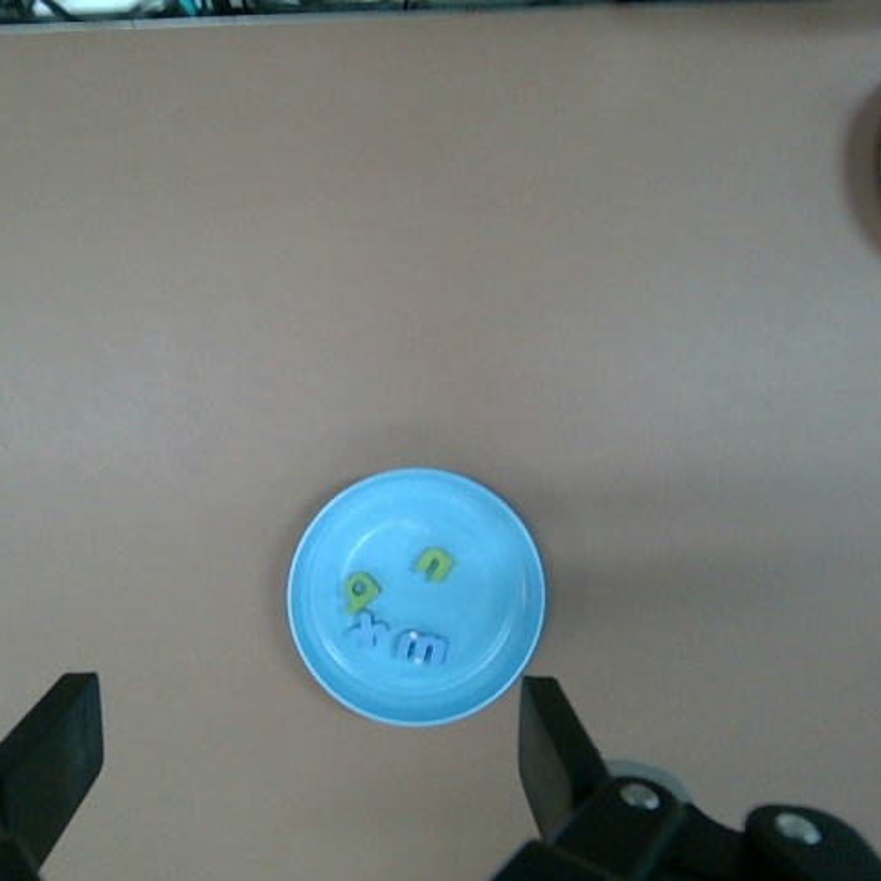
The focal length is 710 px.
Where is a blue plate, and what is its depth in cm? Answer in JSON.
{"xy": [415, 586], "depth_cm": 57.1}
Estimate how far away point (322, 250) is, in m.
0.577
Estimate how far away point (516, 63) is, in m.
0.580
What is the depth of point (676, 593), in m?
0.580
